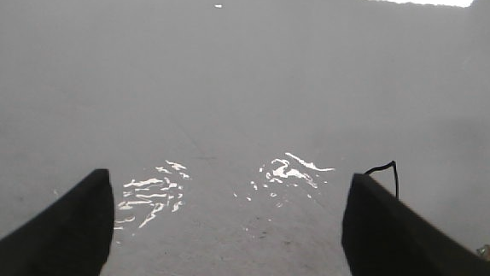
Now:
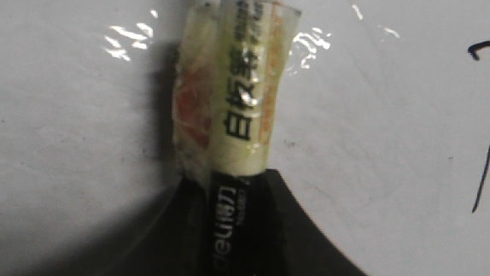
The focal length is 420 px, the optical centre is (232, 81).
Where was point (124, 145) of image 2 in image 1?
[211, 256]
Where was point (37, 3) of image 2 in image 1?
[170, 198]
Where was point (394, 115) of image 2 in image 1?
[336, 215]
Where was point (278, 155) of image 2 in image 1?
[282, 248]
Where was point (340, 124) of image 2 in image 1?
[309, 226]
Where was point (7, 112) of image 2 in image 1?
[163, 249]
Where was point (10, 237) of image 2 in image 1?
out of view
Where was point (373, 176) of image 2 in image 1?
[334, 252]
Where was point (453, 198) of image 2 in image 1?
hidden
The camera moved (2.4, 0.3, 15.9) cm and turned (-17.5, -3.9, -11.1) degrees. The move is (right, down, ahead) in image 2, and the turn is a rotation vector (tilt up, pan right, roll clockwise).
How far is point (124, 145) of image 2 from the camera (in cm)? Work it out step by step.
Match in image 1: (211, 256)
Lens distortion: small
With the camera's turn undone = (211, 256) rotated by (17.5, 3.9, 11.1) degrees = (221, 115)
Parallax in x = 221 − 124 = 97 px
Pixels from centre = 221 − 232 = -11 px
Depth = (focal length × move right − pixels from centre × move ahead) / parallax = (420 × 2.4 − (-11) × 15.9) / 97 = (1008 − (-174.9)) / 97 = 1182.9 / 97 = 12.2 cm
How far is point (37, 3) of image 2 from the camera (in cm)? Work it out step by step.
Match in image 1: (170, 198)
Lens distortion: small
With the camera's turn undone = (170, 198) rotated by (17.5, 3.9, 11.1) degrees = (192, 56)
Parallax in x = 192 − 37 = 155 px
Pixels from centre = 192 − 232 = -40 px
Depth = (focal length × move right − pixels from centre × move ahead) / parallax = (420 × 2.4 − (-40) × 15.9) / 155 = (1008 − (-636)) / 155 = 1644 / 155 = 10.6 cm
